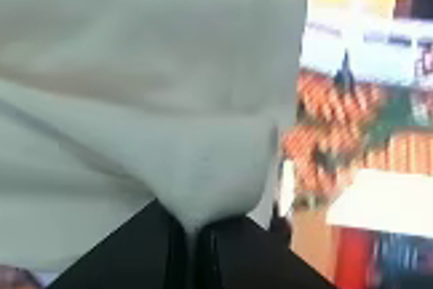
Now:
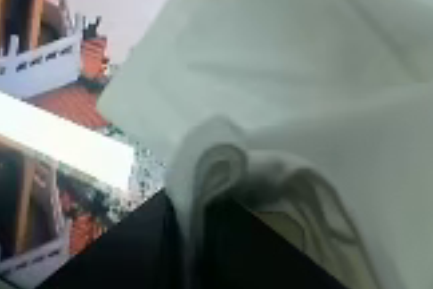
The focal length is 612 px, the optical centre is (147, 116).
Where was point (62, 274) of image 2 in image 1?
on the gripper
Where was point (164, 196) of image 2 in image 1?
on the gripper
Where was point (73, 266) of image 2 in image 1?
on the gripper
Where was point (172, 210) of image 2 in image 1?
on the gripper
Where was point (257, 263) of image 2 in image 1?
on the gripper
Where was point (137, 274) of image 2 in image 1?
on the gripper
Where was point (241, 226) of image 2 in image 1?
on the gripper
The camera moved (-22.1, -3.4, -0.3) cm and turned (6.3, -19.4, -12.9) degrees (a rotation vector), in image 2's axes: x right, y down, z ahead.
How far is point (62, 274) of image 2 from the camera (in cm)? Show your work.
Same point in image 1: it moves with the camera, so can't triangulate
Estimated depth ≈ 11.1 cm
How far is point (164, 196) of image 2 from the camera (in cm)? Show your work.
Same point in image 1: it moves with the camera, so can't triangulate
Estimated depth ≈ 15.7 cm
